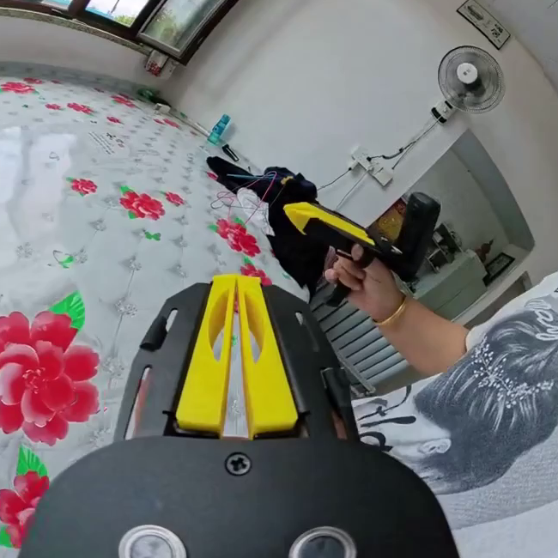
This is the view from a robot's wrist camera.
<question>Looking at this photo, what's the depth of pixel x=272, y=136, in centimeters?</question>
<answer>143</answer>
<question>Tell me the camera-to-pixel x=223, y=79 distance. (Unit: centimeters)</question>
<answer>130</answer>
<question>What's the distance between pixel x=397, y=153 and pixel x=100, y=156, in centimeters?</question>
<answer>151</answer>
